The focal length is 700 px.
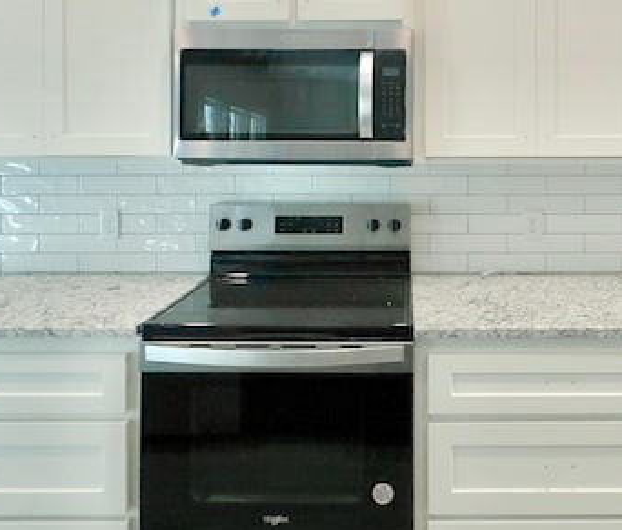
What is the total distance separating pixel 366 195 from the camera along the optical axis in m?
2.44

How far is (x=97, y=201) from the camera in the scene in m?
2.59

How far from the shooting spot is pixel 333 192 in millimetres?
2449

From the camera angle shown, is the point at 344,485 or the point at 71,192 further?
the point at 71,192

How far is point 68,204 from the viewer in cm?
261

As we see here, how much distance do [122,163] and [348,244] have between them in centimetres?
85

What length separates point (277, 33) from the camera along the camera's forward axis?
206cm

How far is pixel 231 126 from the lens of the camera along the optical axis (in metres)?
2.09

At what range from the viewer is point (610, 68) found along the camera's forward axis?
2.00 meters

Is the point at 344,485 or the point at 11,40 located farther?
the point at 11,40

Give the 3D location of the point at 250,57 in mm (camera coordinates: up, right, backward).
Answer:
(618, -178, -2070)

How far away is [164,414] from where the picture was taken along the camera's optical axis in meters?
1.91

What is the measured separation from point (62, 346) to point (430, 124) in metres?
1.19

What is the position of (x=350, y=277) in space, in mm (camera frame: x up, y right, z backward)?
(-39, 139, -2416)

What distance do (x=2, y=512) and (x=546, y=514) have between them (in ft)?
4.62

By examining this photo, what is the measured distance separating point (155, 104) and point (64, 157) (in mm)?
325

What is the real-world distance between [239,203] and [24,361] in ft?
2.73

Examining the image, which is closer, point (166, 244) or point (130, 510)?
point (130, 510)

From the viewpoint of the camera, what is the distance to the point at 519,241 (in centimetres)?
240

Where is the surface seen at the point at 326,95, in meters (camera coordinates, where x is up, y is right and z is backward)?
(0.51, 0.05, -2.06)

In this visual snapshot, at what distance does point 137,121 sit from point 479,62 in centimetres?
107
